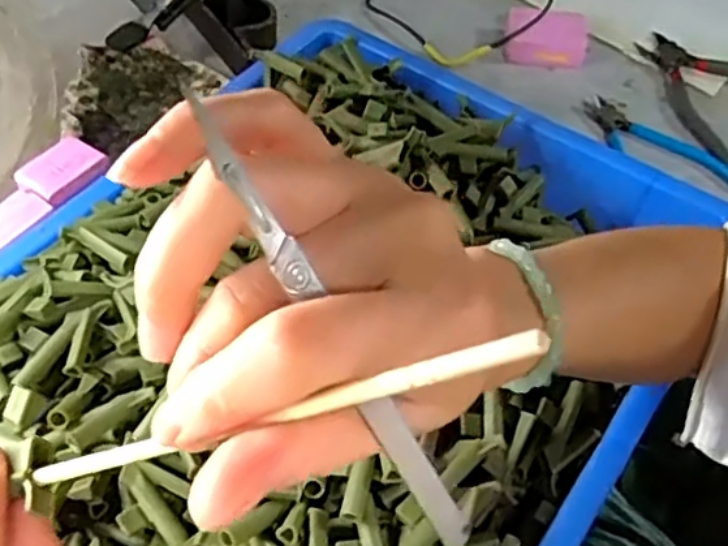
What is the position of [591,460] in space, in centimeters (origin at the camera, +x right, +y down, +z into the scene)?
(12.1, 10.0, 39.0)

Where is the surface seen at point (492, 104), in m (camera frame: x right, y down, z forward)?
(0.100, -0.129, 0.579)

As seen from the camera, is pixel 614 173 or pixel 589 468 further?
pixel 614 173

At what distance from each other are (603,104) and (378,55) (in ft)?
0.735

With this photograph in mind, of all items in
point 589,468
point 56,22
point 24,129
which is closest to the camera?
point 589,468

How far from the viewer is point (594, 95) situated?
2.306 feet

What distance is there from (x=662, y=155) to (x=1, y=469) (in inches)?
23.61

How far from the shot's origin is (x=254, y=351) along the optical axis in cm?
15.9

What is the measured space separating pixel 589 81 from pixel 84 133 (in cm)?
46.4

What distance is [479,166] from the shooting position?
53.2 cm

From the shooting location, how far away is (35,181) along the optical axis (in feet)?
1.720

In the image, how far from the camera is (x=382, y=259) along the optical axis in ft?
0.594

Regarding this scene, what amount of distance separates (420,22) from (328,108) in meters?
0.320

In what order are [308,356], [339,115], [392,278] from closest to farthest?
[308,356]
[392,278]
[339,115]

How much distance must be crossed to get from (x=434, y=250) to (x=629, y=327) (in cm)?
15.8

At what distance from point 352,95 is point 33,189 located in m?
0.228

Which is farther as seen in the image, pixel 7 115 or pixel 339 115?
pixel 7 115

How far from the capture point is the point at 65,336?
0.418 meters

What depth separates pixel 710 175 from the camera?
0.640 meters

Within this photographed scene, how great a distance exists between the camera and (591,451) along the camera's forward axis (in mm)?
398

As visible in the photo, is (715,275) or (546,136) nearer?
(715,275)

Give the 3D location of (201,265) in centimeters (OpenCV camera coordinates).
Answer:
(-3.8, -0.2, 17.9)

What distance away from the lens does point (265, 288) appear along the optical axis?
0.175 metres
